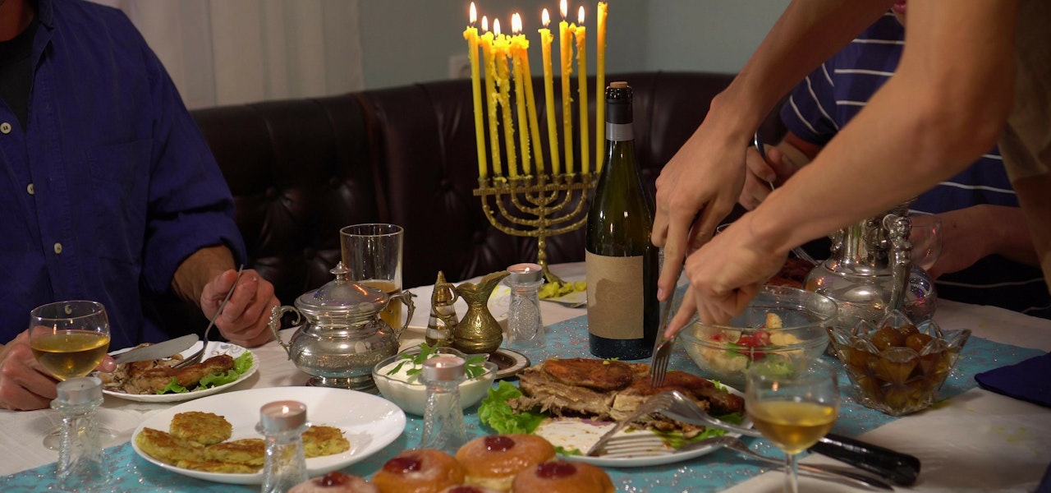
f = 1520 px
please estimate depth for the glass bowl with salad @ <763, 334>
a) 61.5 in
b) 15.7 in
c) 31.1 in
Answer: a)
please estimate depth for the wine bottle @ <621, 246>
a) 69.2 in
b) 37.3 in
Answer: a)
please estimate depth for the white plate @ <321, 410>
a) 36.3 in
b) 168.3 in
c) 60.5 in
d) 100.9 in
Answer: c)
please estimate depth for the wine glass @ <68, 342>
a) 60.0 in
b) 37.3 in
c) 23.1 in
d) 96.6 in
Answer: a)
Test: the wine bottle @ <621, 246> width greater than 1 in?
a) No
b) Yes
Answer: b)
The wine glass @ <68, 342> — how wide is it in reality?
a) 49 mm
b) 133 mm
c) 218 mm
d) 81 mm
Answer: d)
